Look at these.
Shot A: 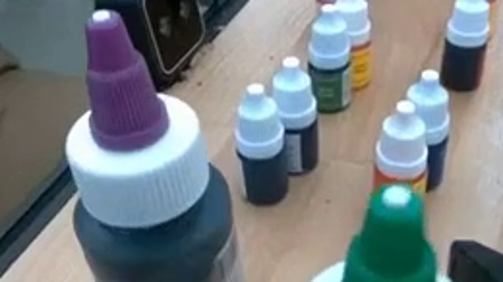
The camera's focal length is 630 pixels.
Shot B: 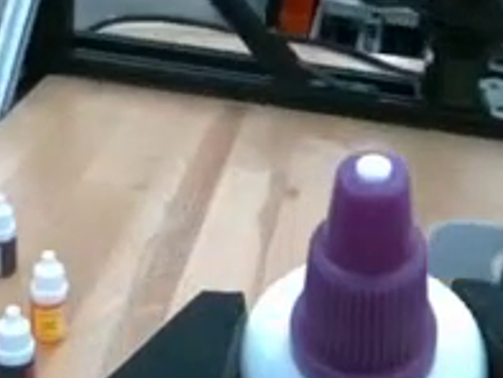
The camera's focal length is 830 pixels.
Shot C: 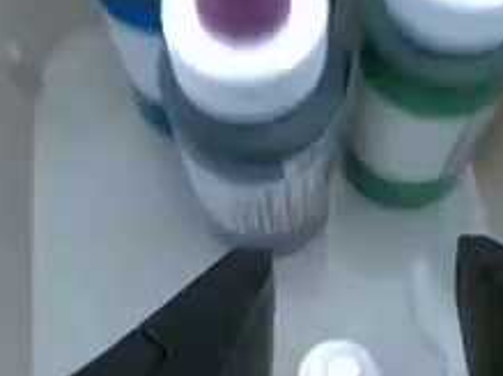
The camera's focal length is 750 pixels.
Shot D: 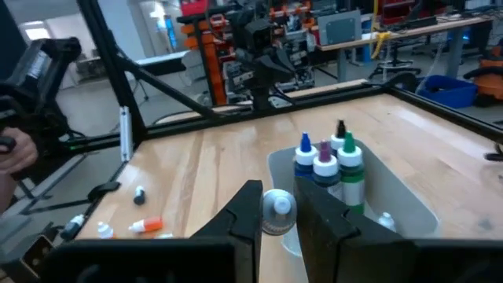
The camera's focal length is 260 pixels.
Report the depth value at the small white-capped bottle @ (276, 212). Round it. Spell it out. Four inches
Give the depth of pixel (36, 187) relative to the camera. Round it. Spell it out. Ninety-one inches
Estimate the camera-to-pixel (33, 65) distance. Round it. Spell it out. Twenty-six inches
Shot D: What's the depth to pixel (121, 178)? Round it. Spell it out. Twenty-two inches
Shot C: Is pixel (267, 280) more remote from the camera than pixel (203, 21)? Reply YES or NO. NO
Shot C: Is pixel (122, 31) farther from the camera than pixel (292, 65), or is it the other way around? Pixel (122, 31)
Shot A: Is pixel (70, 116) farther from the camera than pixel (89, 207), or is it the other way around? Pixel (70, 116)
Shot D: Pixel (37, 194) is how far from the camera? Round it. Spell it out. Eighty-seven inches
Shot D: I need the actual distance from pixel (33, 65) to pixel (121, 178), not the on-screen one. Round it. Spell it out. Seventeen inches
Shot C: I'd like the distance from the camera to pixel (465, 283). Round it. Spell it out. Four inches
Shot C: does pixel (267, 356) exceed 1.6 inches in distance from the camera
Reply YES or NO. YES
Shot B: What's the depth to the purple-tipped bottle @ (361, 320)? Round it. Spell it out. Three inches
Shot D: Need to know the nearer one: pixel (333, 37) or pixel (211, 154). Pixel (211, 154)
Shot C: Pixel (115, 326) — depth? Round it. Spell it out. Eight inches
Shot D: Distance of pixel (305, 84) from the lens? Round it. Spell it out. Eighty-six inches
